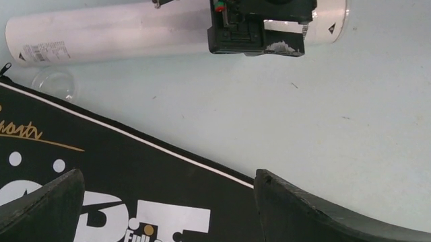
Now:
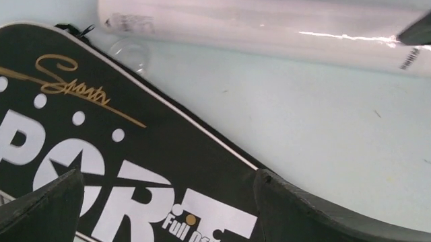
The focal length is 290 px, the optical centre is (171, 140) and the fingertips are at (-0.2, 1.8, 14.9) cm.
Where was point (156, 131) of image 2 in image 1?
[94, 152]
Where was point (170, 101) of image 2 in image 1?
[102, 120]
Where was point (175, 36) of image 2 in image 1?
[92, 55]
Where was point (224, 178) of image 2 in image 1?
[171, 181]
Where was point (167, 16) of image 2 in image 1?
[78, 37]
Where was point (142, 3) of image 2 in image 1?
[50, 30]
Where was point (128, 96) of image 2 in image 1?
[60, 125]
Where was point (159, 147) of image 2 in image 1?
[102, 167]
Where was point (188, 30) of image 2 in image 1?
[102, 47]
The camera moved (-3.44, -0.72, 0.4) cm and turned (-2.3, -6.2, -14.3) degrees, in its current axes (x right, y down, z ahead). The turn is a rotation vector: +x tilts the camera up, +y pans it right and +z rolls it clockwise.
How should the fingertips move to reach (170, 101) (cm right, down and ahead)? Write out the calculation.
Same point in image 1: (102, 120)
Lens distortion: small
With the camera's turn undone = (102, 120) rotated by (2.3, 6.2, 14.3) degrees = (142, 96)
Shift in x = 142 - 170 = -28 px
Pixels from centre = 142 - 171 = -29 px
Depth = (focal length × move right - pixels from centre × move ahead) / shift = (290 × (-3.44) - (-29) × 0.4) / (-28) = (-997.6 - (-11.6)) / (-28) = -986 / (-28) = 35.2 cm
Right of the camera = (x - centre x) × depth / focal length = (170 - 171) × 35.2 / 290 = -0.1 cm
Down from the camera = (y - centre y) × depth / focal length = (101 - 140) × 35.2 / 290 = -4.7 cm
From the fingertips = (right, down, depth) - fingertips = (-0.1, -4.7, 35.2) - (-0.2, 1.8, 14.9) = (0.1, -6.5, 20.3) cm
Between the fingers? no
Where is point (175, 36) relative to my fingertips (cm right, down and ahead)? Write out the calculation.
Same point in image 1: (92, 55)
Lens distortion: small
With the camera's turn undone = (92, 55) rotated by (2.3, 6.2, 14.3) degrees = (148, 31)
Shift in x = 148 - 175 = -27 px
Pixels from centre = 148 - 171 = -23 px
Depth = (focal length × move right - pixels from centre × move ahead) / shift = (290 × (-3.44) - (-23) × 0.4) / (-27) = (-997.6 - (-9.2)) / (-27) = -988.4 / (-27) = 36.6 cm
Right of the camera = (x - centre x) × depth / focal length = (175 - 171) × 36.6 / 290 = 0.5 cm
Down from the camera = (y - centre y) × depth / focal length = (36 - 140) × 36.6 / 290 = -13.1 cm
From the fingertips = (right, down, depth) - fingertips = (0.5, -13.1, 36.6) - (-0.2, 1.8, 14.9) = (0.7, -14.9, 21.7) cm
Between the fingers? no
